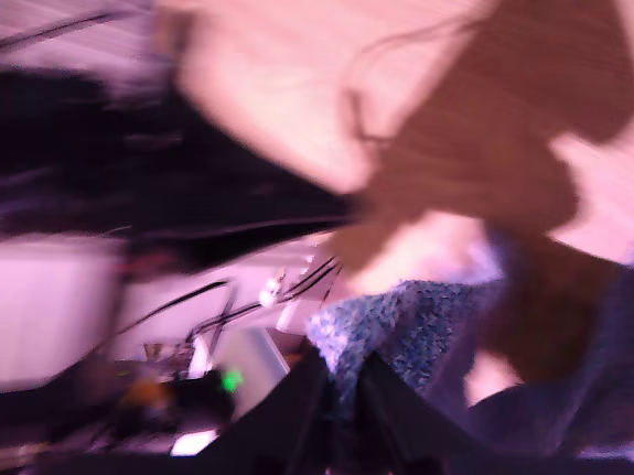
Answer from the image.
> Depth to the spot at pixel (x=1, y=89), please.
Roughly 18.9 centimetres from the viewpoint.
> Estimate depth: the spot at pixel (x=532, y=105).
It's 27.4 centimetres away.
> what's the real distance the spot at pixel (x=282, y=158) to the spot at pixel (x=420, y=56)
My estimate is 17.5 centimetres.
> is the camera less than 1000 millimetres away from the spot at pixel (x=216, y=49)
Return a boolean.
True
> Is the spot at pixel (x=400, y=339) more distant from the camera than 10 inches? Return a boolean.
False
